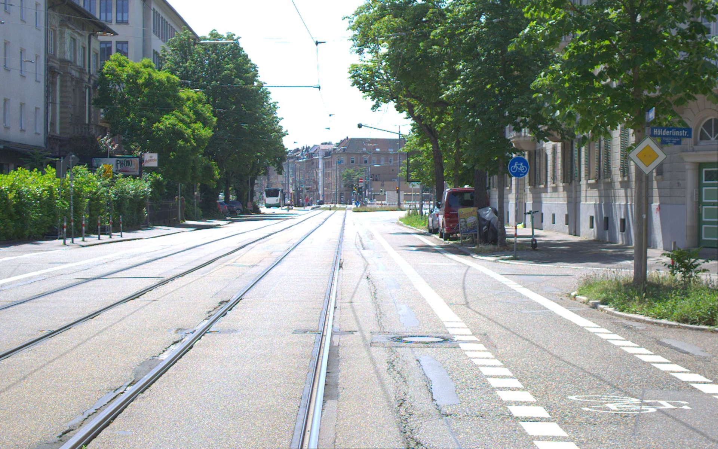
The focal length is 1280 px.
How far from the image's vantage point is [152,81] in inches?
3100

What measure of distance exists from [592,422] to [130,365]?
473 centimetres

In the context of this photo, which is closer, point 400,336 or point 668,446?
point 668,446

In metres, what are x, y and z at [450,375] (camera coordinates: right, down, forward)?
(0.82, 1.35, 11.20)

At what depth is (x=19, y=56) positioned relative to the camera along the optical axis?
6488cm

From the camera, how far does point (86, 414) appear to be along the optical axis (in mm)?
9305

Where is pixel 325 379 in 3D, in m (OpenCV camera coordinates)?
(-0.28, 1.40, 11.33)

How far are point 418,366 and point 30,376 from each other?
3.52 m

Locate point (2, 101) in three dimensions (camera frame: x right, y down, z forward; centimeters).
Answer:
(-1694, -564, 6136)

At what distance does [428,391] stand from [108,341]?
4.70 m

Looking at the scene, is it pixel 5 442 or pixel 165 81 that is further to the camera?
pixel 165 81

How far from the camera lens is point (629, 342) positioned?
14589mm

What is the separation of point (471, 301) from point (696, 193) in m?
17.6

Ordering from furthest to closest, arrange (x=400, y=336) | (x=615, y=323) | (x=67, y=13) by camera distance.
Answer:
(x=67, y=13)
(x=615, y=323)
(x=400, y=336)

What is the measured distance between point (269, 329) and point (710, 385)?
19.2 ft

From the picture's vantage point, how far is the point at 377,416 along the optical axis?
30.4ft

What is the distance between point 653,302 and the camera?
1804 cm

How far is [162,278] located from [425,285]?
16.5ft

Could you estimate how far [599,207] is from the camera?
46241 millimetres

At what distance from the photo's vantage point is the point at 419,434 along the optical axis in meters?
8.64

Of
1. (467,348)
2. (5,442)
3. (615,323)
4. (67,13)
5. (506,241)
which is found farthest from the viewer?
(67,13)

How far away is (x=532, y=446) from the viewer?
26.9ft

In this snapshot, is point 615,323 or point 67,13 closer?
point 615,323
